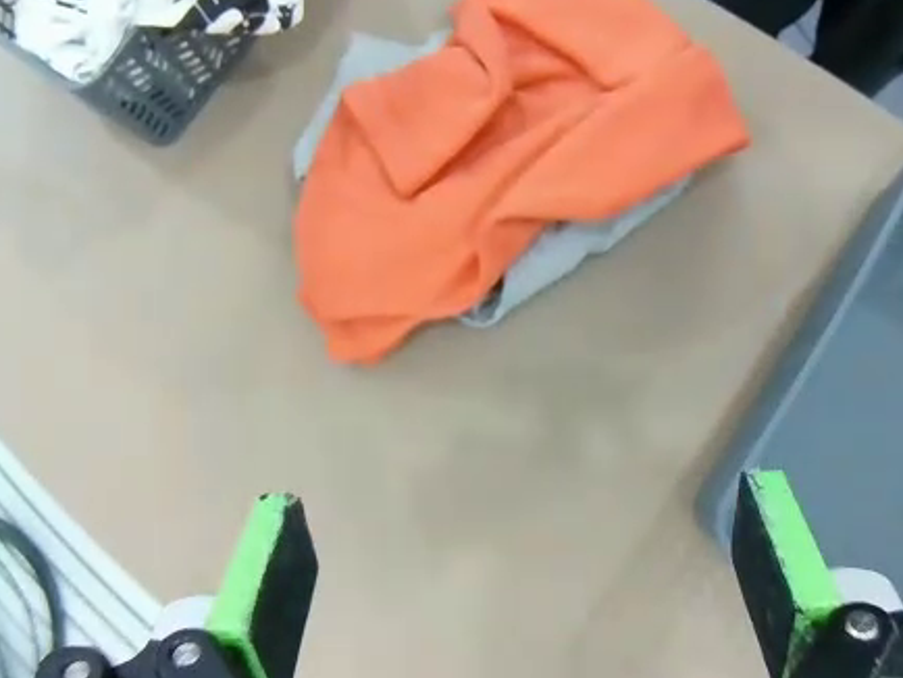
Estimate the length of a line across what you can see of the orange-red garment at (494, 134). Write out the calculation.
Real size ≈ 29.1 cm
Edge pixels: (298, 279), (663, 10)
Size in the image = √((663 − 298)² + (279 − 10)²) = 453 px
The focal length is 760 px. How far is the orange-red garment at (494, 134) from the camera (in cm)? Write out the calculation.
Distance = focal length × real size / size in the image = 760 × 29.1 / 453 = 48.8 cm
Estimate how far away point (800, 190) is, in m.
0.512
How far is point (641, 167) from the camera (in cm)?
42.5
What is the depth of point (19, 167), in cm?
51.9
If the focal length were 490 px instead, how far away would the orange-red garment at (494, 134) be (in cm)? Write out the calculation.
Distance = focal length × real size / size in the image = 490 × 29.1 / 453 = 31.5 cm
